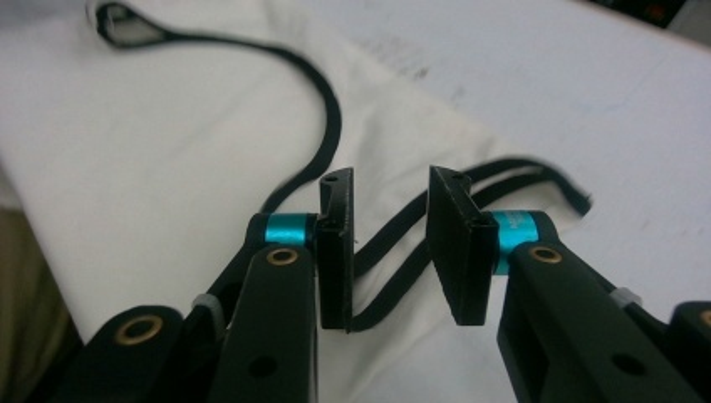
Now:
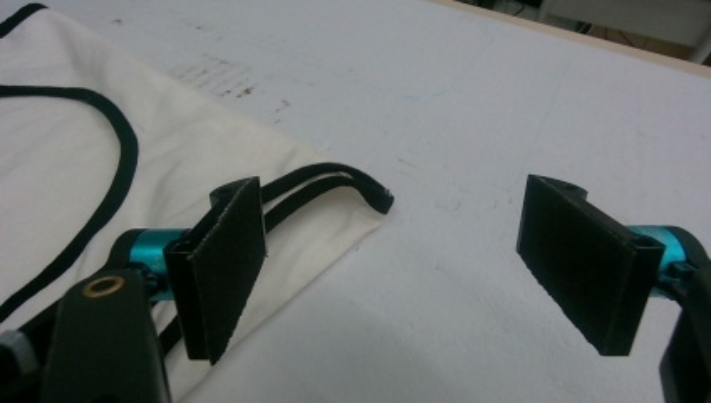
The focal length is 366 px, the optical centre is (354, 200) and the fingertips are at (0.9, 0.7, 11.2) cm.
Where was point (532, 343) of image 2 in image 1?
out of view
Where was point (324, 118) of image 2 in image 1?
[501, 111]
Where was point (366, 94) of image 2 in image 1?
[538, 96]
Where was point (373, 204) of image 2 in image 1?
[573, 203]
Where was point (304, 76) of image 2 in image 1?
[474, 67]
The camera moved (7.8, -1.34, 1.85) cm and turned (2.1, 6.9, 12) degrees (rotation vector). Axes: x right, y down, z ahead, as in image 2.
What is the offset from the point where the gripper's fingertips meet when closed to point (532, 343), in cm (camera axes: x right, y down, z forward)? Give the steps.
Match in image 1: out of view, so can't triangulate
Depth by eye: about 14.5 cm
Right of the camera = (x - centre x) * depth / focal length = (532 - 354) * 14.5 / 366 = 7.1 cm
Down from the camera = (y - centre y) * depth / focal length = (343 - 200) * 14.5 / 366 = 5.7 cm
Offset = (right, down, depth) - fingertips = (7.1, 5.7, 14.5) - (0.9, 0.7, 11.2) = (6.2, 5.0, 3.3) cm
Between the fingers? no
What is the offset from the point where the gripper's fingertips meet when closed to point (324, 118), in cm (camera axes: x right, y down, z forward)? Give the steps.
Match in image 1: (501, 111)
Lens distortion: small
Corrected for the turn = (501, 111) rotated by (-2.1, -6.9, -12) degrees = (432, 105)
Shift in x = 432 - 324 = 108 px
Pixels from centre = 432 - 354 = 78 px
Depth = (focal length * move right - pixels from centre * move ahead) / shift = (366 * 7.8 - 78 * 1.85) / 108 = (2854.8 - 144.3) / 108 = 2710.5 / 108 = 25.1 cm
Right of the camera = (x - centre x) * depth / focal length = (324 - 354) * 25.1 / 366 = -2.1 cm
Down from the camera = (y - centre y) * depth / focal length = (118 - 200) * 25.1 / 366 = -5.6 cm
Offset = (right, down, depth) - fingertips = (-2.1, -5.6, 25.1) - (0.9, 0.7, 11.2) = (-3.0, -6.3, 13.9) cm
Between the fingers? no
